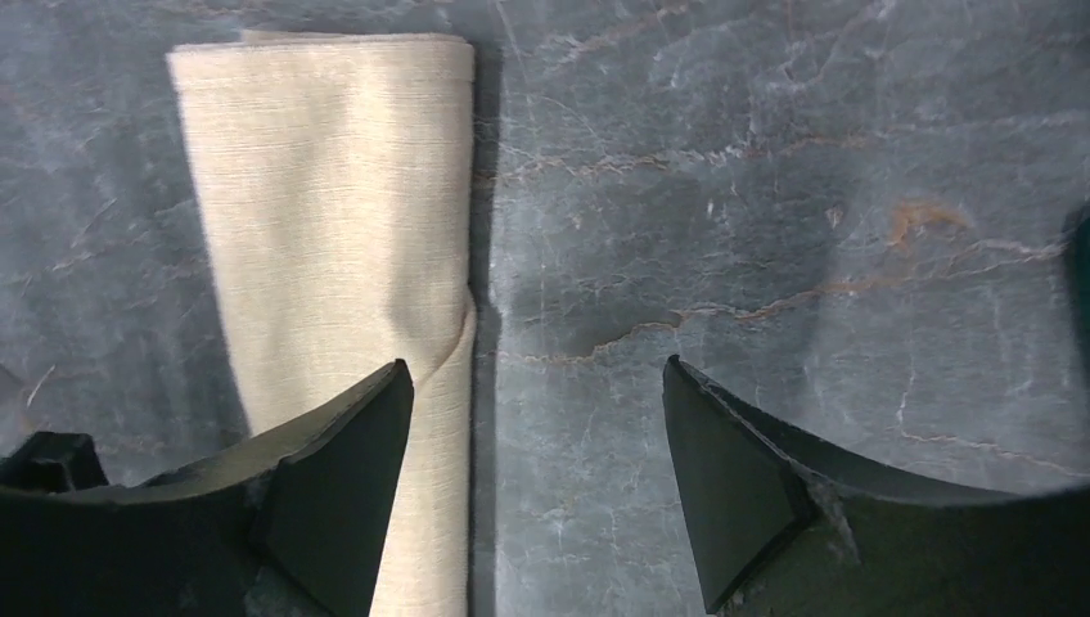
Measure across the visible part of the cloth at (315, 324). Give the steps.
Real size ~ 8.5 cm
Edges: (223, 325), (473, 323)
Size in the image = sqrt((473 - 223)**2 + (325 - 323)**2) = 250 px
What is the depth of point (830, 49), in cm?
14.4
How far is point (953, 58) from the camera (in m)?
0.137
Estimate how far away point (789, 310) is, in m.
0.162
